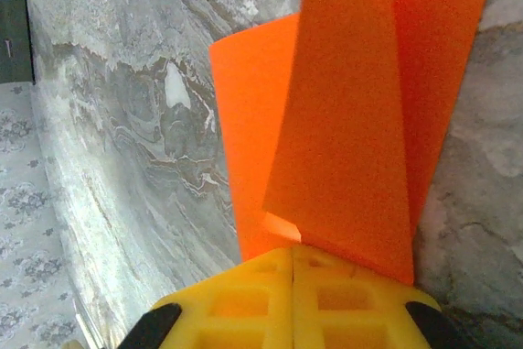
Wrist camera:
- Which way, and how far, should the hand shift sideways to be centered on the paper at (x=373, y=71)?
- right: 0.013 metres
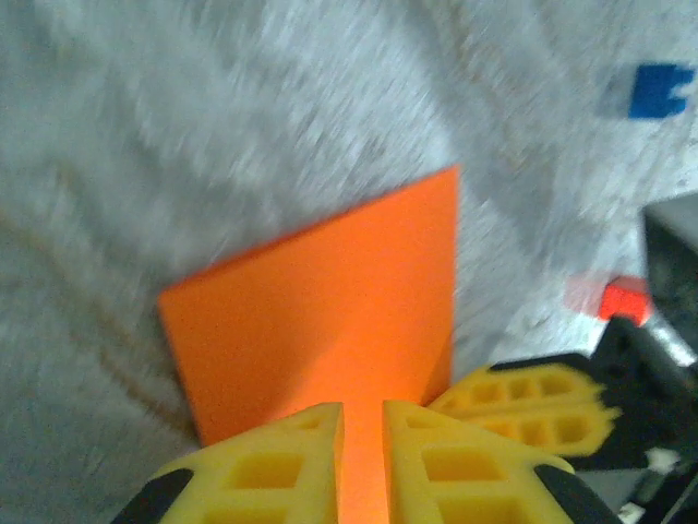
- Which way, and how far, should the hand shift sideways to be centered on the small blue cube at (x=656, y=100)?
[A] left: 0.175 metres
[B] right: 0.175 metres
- B
